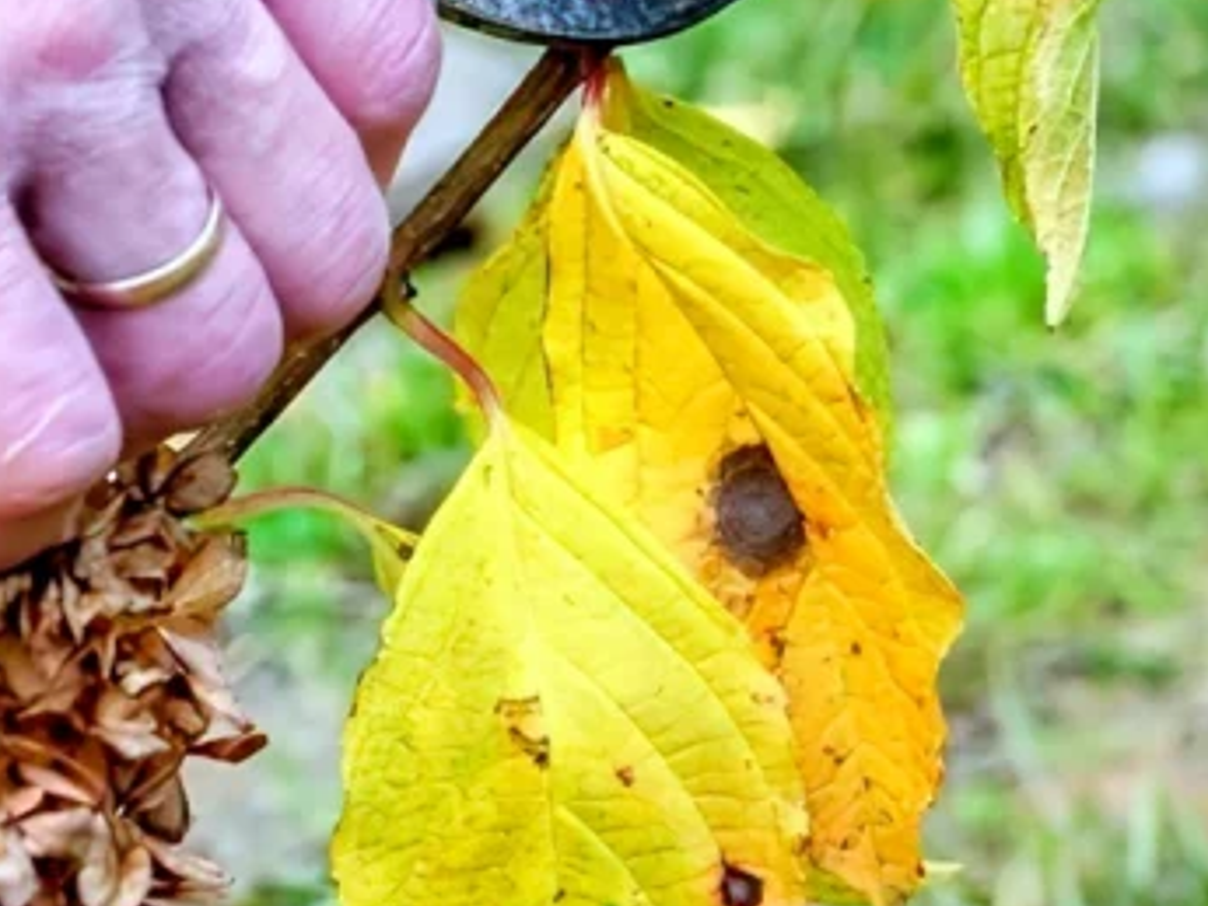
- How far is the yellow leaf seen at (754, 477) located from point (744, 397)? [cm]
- 1.1 centimetres
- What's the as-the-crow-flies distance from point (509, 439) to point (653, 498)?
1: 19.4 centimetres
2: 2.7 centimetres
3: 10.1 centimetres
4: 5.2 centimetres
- 2
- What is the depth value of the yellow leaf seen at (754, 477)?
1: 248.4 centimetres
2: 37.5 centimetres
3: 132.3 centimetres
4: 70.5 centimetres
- 4
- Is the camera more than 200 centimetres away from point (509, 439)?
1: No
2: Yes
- 1
